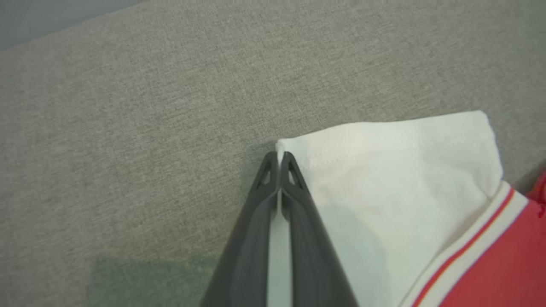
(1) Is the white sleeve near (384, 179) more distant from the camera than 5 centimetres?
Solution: yes
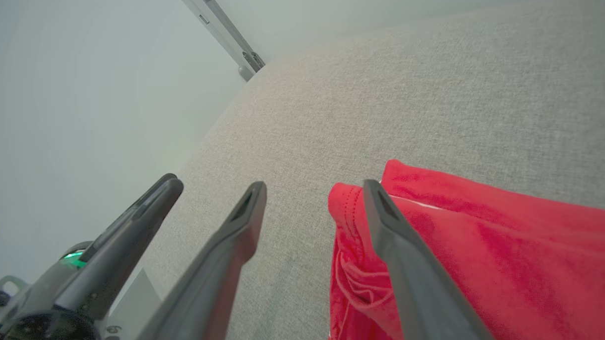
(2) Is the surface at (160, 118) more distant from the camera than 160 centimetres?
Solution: no
